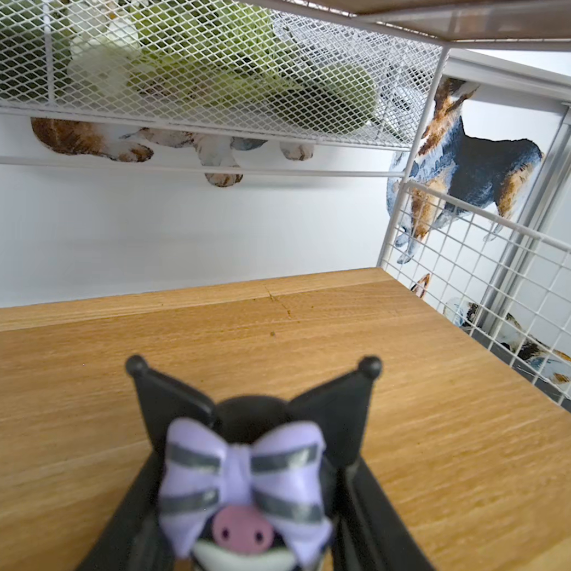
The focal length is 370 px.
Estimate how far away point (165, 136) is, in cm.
38.9
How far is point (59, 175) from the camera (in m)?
0.368
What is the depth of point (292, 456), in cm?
6.1
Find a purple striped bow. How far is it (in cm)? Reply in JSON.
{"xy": [218, 474], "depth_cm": 6.2}
